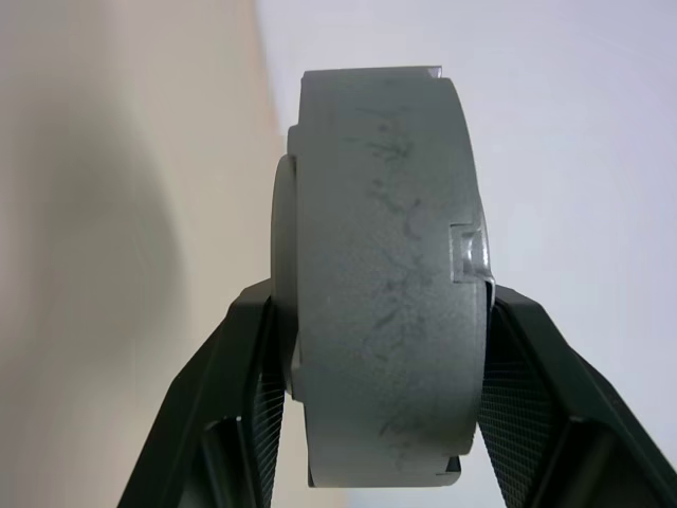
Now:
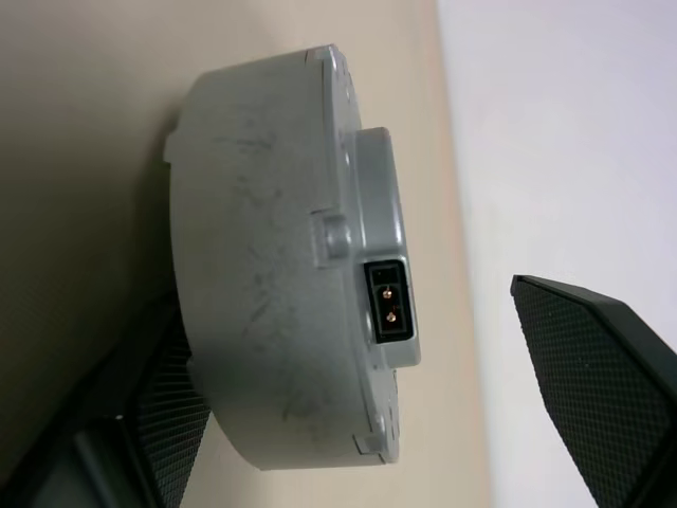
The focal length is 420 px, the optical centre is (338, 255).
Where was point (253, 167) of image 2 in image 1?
moved
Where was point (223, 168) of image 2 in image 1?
moved
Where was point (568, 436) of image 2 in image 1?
on the gripper
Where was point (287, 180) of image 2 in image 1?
moved
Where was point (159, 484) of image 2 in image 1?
on the gripper
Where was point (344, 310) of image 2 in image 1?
moved
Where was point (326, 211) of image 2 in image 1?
moved
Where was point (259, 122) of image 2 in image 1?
moved
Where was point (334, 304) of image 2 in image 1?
moved
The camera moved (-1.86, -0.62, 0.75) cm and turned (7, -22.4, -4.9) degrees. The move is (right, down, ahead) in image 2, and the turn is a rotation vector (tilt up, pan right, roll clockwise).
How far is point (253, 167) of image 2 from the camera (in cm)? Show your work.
In image 1: it moved, so can't triangulate
Depth ≈ 6.6 cm
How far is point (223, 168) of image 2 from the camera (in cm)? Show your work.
In image 1: it moved, so can't triangulate
Depth ≈ 6.7 cm
